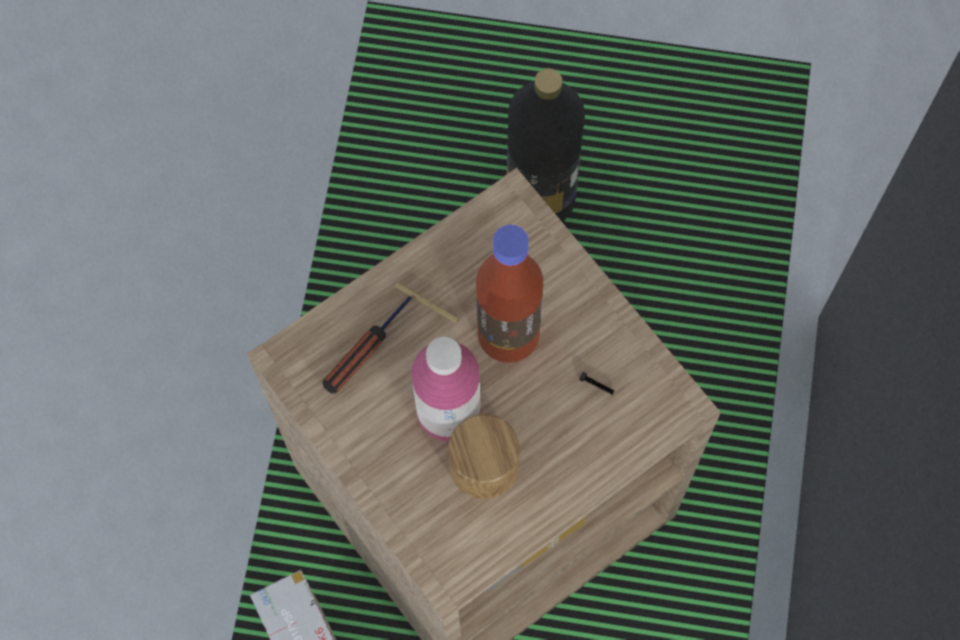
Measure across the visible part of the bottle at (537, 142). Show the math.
Real span ≈ 8.4 cm
Opposite edges: (508, 140), (580, 147)
Span in the image = sqrt((580 - 508)^2 + (147 - 140)^2) = 72 px
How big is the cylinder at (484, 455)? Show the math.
Real span ≈ 7.9 cm
Opposite edges: (484, 414), (484, 498)
Span in the image = 498 - 414 = 84 px
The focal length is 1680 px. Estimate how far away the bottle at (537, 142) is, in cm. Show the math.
Depth = focal length * real span / span in the image = 1680 * 8.4 / 72 = 196.0 cm
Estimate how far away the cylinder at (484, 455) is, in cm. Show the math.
Depth = focal length * real span / span in the image = 1680 * 7.9 / 84 = 158.0 cm
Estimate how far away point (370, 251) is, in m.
2.111
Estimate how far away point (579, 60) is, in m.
2.201
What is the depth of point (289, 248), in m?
3.115
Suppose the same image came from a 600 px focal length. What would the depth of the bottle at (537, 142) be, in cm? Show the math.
Depth = focal length * real span / span in the image = 600 * 8.4 / 72 = 70.0 cm
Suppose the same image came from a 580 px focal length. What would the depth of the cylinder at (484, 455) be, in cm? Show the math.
Depth = focal length * real span / span in the image = 580 * 7.9 / 84 = 54.5 cm
